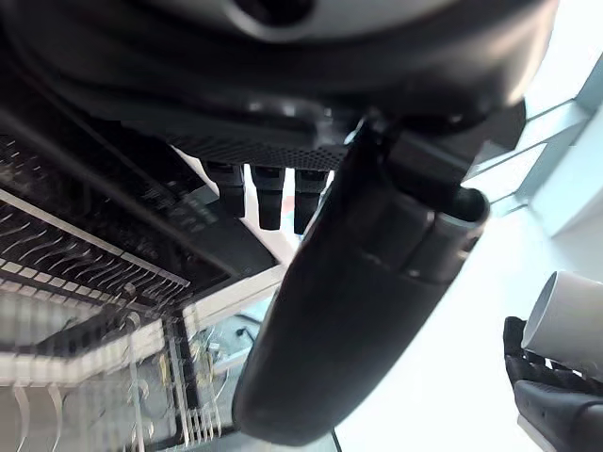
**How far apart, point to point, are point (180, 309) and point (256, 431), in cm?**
Approximately 67.0 cm.

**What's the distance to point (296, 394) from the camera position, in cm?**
Approximately 8.1 cm.

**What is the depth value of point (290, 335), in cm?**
Approximately 7.3 cm.

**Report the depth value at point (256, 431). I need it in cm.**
Approximately 9.0 cm.

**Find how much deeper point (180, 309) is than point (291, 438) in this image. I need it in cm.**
Approximately 59.1 cm.

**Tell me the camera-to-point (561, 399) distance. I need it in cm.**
Approximately 20.9 cm.

